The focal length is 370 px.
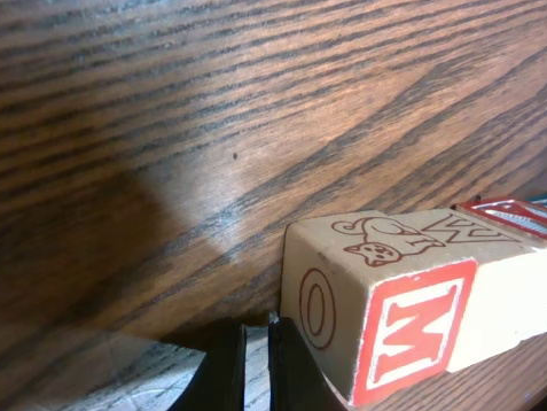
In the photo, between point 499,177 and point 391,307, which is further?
point 499,177

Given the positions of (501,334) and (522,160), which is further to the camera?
(522,160)

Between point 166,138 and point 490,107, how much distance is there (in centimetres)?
9.7

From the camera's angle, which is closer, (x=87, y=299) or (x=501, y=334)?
(x=87, y=299)

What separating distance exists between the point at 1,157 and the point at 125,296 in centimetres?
3.6

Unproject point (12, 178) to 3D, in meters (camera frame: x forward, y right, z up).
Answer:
(0.061, -0.045, 0.005)

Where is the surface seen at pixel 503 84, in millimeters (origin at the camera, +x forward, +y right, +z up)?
(114, 68, 36)

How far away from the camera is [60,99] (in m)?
0.06

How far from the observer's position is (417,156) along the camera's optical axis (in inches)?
4.21

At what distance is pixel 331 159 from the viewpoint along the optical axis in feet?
0.30

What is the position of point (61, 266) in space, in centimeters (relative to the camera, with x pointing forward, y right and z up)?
(7.0, -4.2, -1.2)

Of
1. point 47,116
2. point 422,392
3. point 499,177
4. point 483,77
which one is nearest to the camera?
point 47,116

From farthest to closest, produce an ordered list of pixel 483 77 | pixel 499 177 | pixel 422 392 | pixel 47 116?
pixel 422 392, pixel 499 177, pixel 483 77, pixel 47 116

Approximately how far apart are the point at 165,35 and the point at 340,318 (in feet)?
0.21

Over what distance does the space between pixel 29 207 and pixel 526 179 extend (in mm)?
153

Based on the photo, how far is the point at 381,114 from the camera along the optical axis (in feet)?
0.31

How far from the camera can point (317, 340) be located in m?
0.09

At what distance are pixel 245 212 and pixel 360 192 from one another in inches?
1.32

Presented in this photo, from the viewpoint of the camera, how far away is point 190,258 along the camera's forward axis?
0.08m

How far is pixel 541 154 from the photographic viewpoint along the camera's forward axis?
0.14 meters

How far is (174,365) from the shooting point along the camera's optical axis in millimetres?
91

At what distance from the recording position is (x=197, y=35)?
68 mm

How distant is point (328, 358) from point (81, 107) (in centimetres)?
7.2
